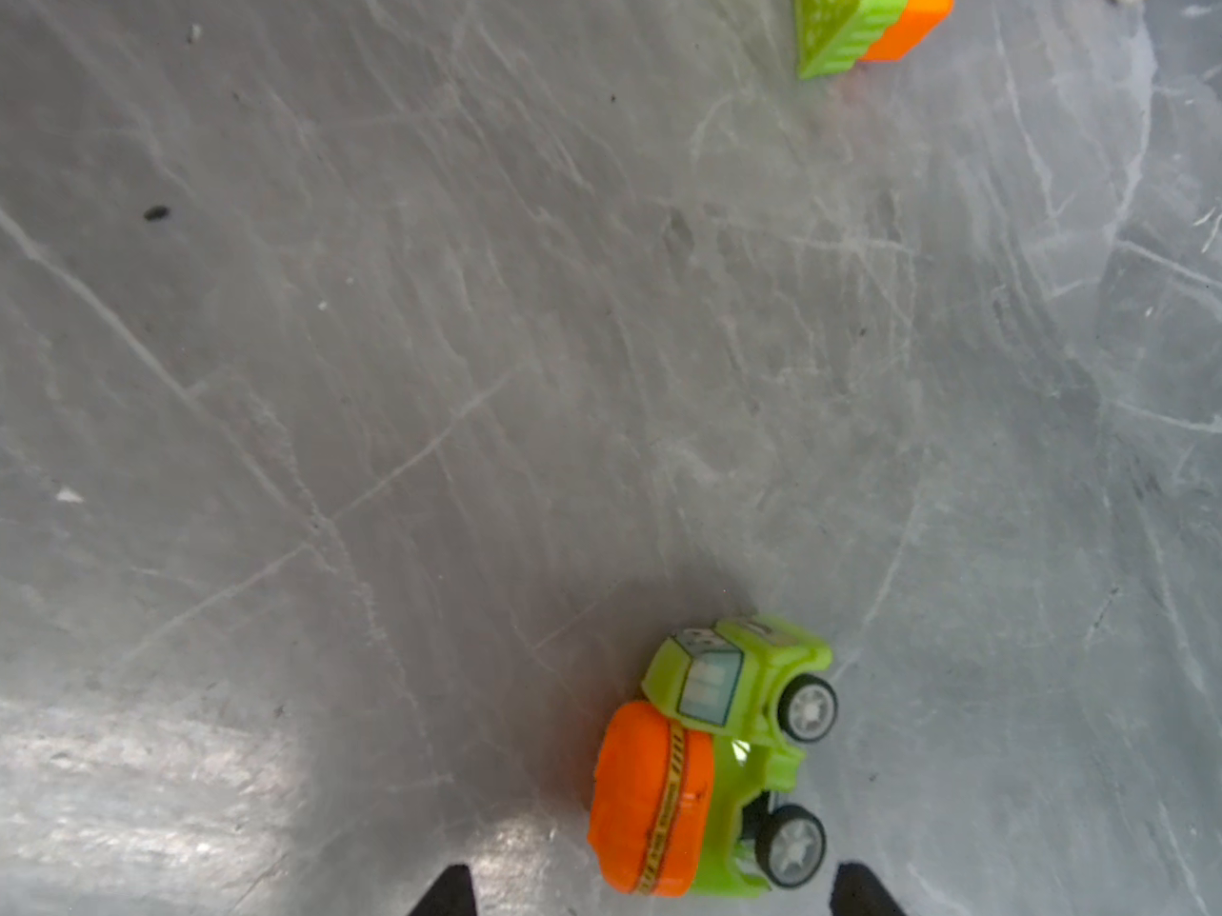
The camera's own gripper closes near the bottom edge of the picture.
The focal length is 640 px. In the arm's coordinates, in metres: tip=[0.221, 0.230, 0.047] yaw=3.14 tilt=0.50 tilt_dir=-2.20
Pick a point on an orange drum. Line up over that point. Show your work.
Orange drum: pixel (654, 769)
Going straight down, the gripper lands at: (615, 833)
Gap right in the image: about 0.007 m
Gap up in the image: about 0.011 m
Image right, in the arm's axes = (cos(yaw), sin(yaw)) = (cos(3.14), sin(3.14)) = (-1.000, 0.002)
Image up, in the arm's axes = (-sin(yaw), cos(yaw)) = (-0.002, -1.000)
Move = gap right * image right + gap up * image up = 0.007 * (-1.000, 0.002) + 0.011 * (-0.002, -1.000) = (-0.007, -0.011) m
Goal = tip + move = (0.221, 0.230) + (-0.007, -0.011) = (0.214, 0.219) m
Length of the move = sqrt((-0.007)^2 + (-0.011)^2) = 0.013 m
Lined up already (within 0.02 m)? 0.013 < 0.02, so yes
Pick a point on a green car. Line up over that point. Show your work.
Green car: pixel (731, 682)
Going straight down, the gripper lands at: (615, 833)
Gap right in the image: about 0.021 m
Gap up in the image: about 0.024 m
Image right, in the arm's axes = (cos(yaw), sin(yaw)) = (cos(3.14), sin(3.14)) = (-1.000, 0.002)
Image up, in the arm's axes = (-sin(yaw), cos(yaw)) = (-0.002, -1.000)
Move = gap right * image right + gap up * image up = 0.021 * (-1.000, 0.002) + 0.024 * (-0.002, -1.000) = (-0.021, -0.024) m
Goal = tip + move = (0.221, 0.230) + (-0.021, -0.024) = (0.200, 0.206) m
Length of the move = sqrt((-0.021)^2 + (-0.024)^2) = 0.032 m
Lined up already (within 0.02 m)? 0.032 >= 0.02, so no
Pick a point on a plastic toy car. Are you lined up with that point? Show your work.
Plastic toy car: pixel (692, 825)
Going straight down, the gripper lands at: (615, 833)
Gap right in the image: about 0.013 m
Gap up in the image: about 0.002 m
Image right, in the arm's axes = (cos(yaw), sin(yaw)) = (cos(3.14), sin(3.14)) = (-1.000, 0.002)
Image up, in the arm's axes = (-sin(yaw), cos(yaw)) = (-0.002, -1.000)
Move = gap right * image right + gap up * image up = 0.013 * (-1.000, 0.002) + 0.002 * (-0.002, -1.000) = (-0.013, -0.002) m
Goal = tip + move = (0.221, 0.230) + (-0.013, -0.002) = (0.208, 0.228) m
Length of the move = sqrt((-0.013)^2 + (-0.002)^2) = 0.013 m
Lined up (within 0.02 m)? 0.013 < 0.02, so yes
